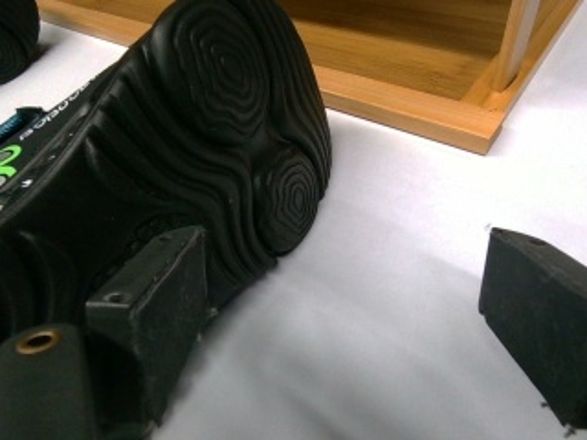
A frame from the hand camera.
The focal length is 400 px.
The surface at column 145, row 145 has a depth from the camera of 10 centimeters.
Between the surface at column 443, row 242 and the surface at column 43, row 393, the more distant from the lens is the surface at column 443, row 242.
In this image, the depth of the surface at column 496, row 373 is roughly 12 centimeters.
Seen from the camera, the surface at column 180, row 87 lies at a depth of 10 centimeters.
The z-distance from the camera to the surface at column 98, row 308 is 6 centimeters.
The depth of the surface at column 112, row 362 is 6 centimeters.
